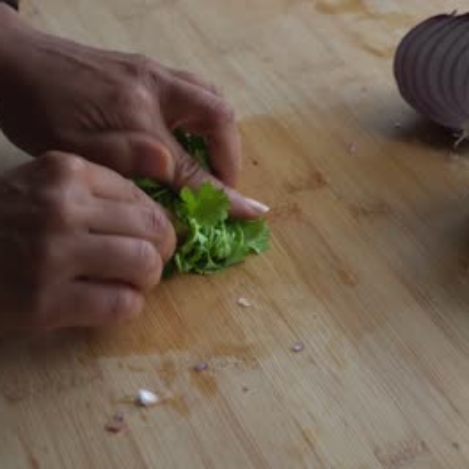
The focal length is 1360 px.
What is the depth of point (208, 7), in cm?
79.9
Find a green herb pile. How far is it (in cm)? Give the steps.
Location: (205, 222)
Edge pixels: (176, 132), (230, 265)
Size in pixels = √((230 − 176)² + (265 − 132)²) = 144 px
Real size ≈ 6.6 cm
Depth = focal length × real size / size in pixels = 1360 × 6.6 / 144 = 62.3 cm
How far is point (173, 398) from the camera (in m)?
0.570
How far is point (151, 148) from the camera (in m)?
0.629
